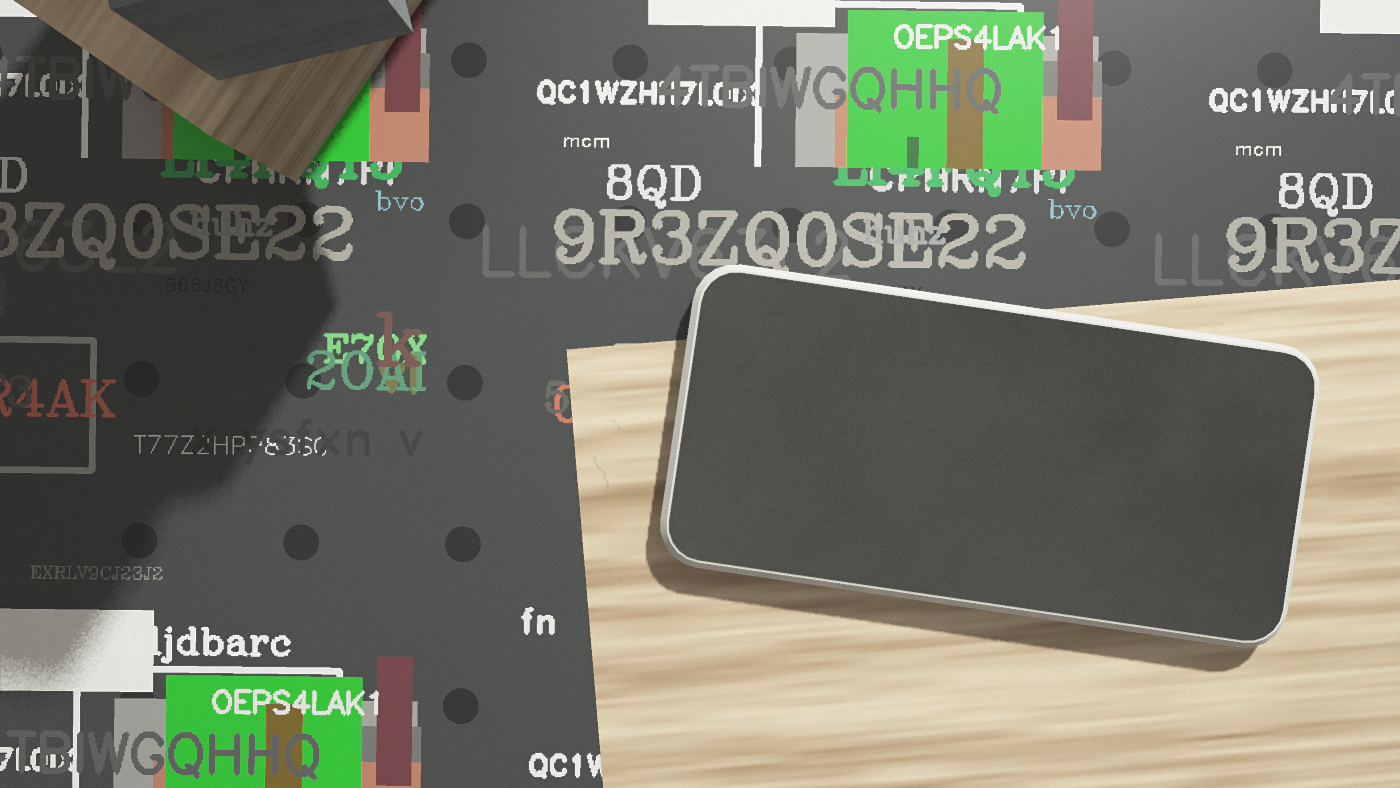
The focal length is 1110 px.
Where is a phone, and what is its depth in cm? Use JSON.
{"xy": [989, 456], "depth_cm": 25.7}
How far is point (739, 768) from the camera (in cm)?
26.5
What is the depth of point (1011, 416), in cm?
25.7
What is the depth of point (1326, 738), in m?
0.265
